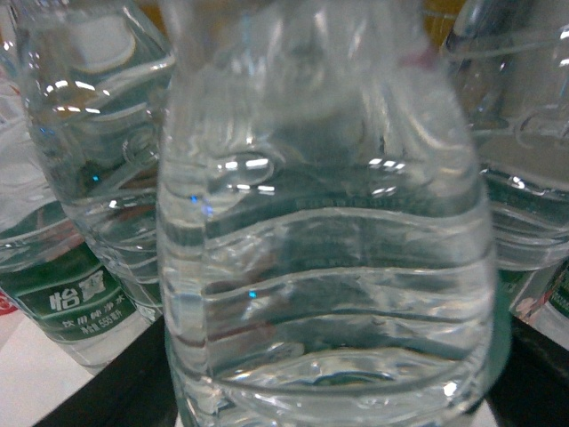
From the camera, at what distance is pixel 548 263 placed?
111 millimetres

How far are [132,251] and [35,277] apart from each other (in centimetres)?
5.8

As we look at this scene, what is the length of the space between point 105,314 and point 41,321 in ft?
0.090

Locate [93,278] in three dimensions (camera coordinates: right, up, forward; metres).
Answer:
(-0.090, -0.026, 0.160)

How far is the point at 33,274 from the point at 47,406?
127mm

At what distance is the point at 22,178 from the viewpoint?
125mm

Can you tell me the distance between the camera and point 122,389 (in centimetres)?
6.5

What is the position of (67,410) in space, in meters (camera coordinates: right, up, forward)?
(-0.039, -0.032, 0.061)

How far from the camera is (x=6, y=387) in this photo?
0.764 feet

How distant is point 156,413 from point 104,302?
0.373ft

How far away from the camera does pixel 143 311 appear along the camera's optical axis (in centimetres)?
14.9

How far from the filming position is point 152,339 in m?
0.079

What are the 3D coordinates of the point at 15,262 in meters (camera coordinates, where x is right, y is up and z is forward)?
(-0.110, -0.016, 0.140)

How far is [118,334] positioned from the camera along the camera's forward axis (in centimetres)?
18.4

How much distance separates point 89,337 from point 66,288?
0.118 ft

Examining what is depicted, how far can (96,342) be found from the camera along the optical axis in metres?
0.181

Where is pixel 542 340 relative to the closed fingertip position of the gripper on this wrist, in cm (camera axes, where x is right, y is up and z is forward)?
(4.7, -0.3, -2.2)

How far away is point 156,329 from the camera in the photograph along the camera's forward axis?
82mm
